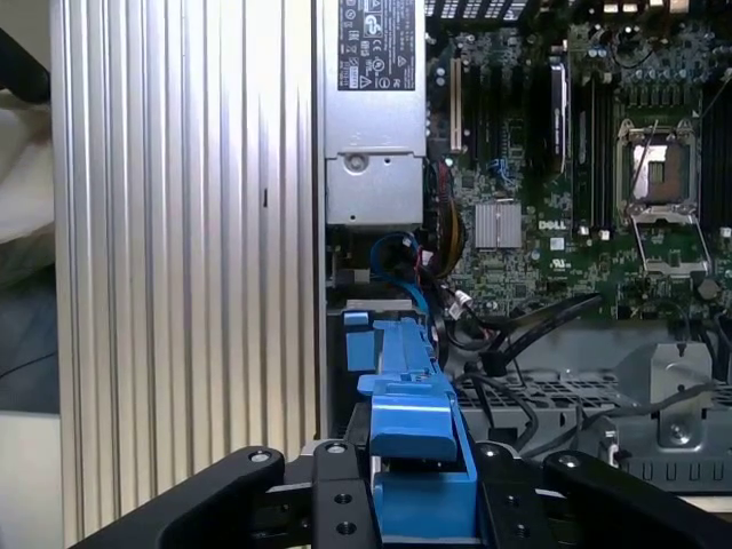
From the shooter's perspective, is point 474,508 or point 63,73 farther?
point 63,73

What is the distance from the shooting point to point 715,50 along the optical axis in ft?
1.393

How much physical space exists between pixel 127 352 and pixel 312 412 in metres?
0.201

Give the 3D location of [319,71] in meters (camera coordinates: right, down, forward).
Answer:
(-0.030, -0.133, 0.288)

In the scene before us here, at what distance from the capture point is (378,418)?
4.34 inches

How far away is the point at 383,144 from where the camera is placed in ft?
0.952

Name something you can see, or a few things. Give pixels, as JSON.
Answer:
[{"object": "blue wire", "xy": [374, 255]}]

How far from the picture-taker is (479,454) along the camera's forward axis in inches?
4.32

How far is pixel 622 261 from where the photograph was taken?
0.436m

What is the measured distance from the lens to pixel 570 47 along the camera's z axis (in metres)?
0.415

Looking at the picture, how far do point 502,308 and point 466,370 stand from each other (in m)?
0.072

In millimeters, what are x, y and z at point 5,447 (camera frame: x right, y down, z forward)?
(-466, 217, 576)

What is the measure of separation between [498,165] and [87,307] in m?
0.436

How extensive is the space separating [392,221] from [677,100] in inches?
13.21

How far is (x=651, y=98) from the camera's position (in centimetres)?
42.4

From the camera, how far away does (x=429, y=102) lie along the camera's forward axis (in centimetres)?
42.5

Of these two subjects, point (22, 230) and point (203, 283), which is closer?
point (203, 283)
